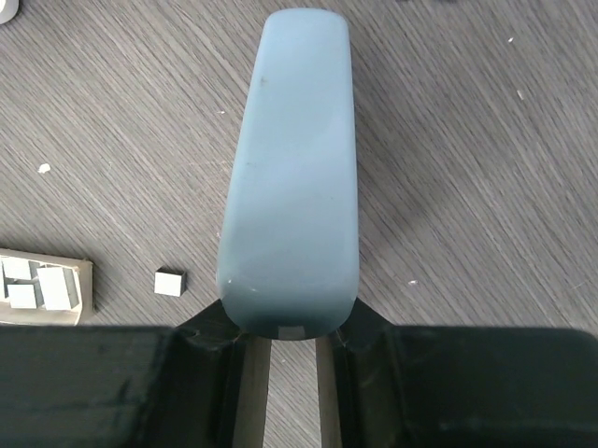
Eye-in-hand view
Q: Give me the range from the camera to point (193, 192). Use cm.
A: 16.1 centimeters
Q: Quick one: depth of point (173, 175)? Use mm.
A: 160 millimeters
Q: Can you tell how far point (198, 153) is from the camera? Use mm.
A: 157 millimeters
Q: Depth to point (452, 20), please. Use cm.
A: 14.3 centimeters
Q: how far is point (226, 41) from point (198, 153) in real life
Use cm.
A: 4.7 centimeters
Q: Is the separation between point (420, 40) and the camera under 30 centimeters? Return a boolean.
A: true
